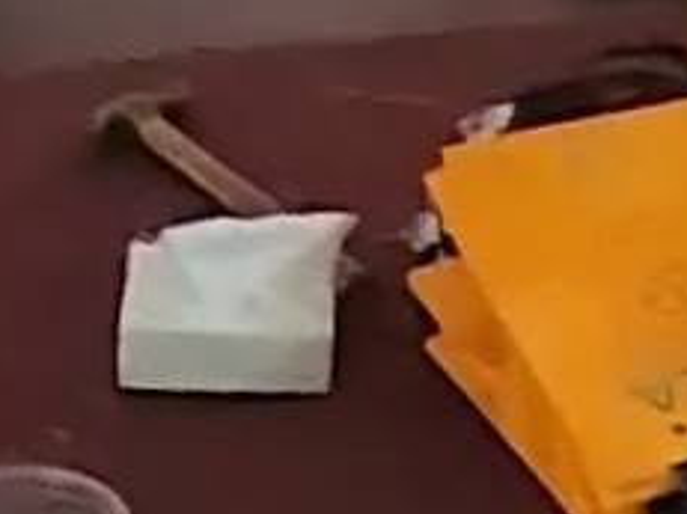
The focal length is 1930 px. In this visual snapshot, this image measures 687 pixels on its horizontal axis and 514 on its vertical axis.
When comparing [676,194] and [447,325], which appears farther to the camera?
[447,325]

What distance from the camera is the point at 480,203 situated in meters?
1.11

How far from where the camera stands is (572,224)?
104.5 centimetres

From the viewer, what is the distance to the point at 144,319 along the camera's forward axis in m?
1.12

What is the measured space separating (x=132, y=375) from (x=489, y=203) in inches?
9.12

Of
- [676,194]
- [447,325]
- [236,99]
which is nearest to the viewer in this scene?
[676,194]

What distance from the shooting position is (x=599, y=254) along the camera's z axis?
1.03 meters

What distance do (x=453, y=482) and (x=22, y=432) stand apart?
0.26 meters

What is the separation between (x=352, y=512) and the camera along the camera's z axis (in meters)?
1.07

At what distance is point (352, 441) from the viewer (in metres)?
1.11

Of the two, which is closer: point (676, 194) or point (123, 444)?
point (676, 194)

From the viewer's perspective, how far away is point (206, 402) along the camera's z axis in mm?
1135

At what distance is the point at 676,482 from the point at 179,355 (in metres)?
0.32

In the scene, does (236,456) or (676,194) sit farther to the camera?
(236,456)

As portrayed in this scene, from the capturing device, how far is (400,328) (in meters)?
1.14

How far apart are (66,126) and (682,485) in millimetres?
579

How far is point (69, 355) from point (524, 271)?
0.922ft

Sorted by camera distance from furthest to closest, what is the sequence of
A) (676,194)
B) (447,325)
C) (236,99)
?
(236,99), (447,325), (676,194)

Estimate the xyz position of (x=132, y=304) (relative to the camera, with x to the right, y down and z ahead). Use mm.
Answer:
(-122, 27, 1120)

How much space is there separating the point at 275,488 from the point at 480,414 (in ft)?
0.41

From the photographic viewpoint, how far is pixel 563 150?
3.801 feet

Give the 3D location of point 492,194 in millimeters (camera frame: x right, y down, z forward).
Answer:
(86, -36, 1111)

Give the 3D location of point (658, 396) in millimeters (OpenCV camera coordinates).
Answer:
(155, 69, 940)
